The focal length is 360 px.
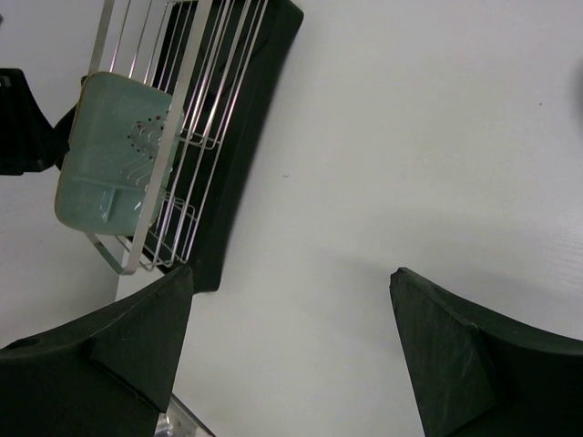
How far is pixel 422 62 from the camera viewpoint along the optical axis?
347 mm

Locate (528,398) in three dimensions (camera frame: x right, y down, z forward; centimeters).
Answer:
(4.1, 3.1, 6.2)

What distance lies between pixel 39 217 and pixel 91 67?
34.9 centimetres

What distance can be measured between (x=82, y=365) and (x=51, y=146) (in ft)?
1.301

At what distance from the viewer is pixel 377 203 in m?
0.364

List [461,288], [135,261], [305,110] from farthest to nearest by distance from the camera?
[305,110], [135,261], [461,288]

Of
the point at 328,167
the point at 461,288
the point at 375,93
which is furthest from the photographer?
the point at 328,167

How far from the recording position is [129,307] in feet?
0.329

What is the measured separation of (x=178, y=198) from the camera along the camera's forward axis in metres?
0.508

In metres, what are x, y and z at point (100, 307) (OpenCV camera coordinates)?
(-0.464, 0.198, 0.836)

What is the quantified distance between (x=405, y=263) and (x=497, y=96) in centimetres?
16.4

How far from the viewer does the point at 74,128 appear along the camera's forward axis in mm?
393

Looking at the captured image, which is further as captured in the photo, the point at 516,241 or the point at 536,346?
the point at 516,241

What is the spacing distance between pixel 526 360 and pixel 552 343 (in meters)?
0.013

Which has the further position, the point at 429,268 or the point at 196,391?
the point at 196,391

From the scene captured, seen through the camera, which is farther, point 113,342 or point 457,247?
point 457,247

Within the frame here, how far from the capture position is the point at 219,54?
496 millimetres

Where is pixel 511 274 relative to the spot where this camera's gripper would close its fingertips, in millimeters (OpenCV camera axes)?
(170, 19, 130)

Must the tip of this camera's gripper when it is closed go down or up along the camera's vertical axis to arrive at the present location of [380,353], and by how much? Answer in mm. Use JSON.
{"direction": "down", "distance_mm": 104}

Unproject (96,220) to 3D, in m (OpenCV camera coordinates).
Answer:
(-0.240, -0.003, 0.422)

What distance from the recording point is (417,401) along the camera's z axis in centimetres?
11.9

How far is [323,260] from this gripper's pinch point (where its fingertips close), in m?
0.254

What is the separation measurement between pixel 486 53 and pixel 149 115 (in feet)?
1.215

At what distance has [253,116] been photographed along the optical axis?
1.465 ft

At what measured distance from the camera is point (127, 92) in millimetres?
416

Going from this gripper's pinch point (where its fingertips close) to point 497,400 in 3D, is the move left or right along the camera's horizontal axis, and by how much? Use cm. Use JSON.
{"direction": "right", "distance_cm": 4.3}

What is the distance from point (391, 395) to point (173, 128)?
1.071 feet
